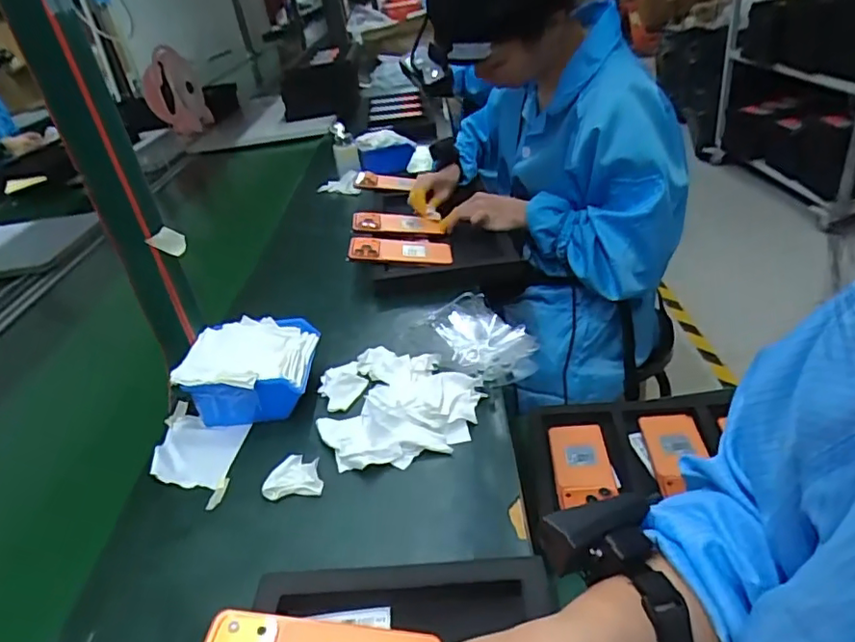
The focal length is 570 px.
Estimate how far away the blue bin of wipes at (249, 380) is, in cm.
66.8
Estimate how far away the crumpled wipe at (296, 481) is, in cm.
56.5
